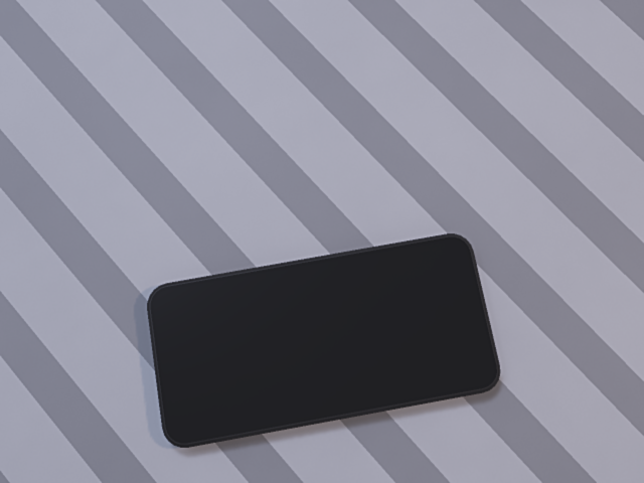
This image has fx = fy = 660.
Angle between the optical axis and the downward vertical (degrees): 12
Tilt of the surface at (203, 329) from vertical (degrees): 90
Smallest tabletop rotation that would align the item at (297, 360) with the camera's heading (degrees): 79
